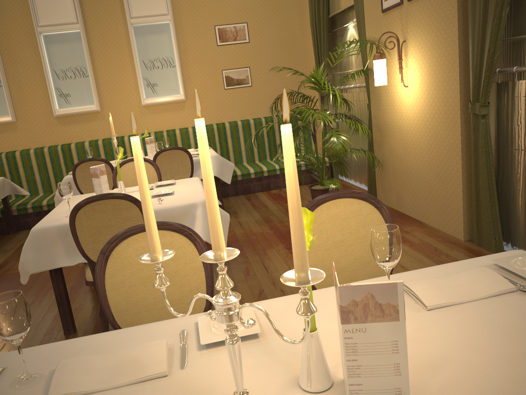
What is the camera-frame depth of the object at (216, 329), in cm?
126.1
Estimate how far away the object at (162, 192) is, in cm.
334.4
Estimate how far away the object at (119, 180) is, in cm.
342.0
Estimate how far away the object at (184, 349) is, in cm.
119.8
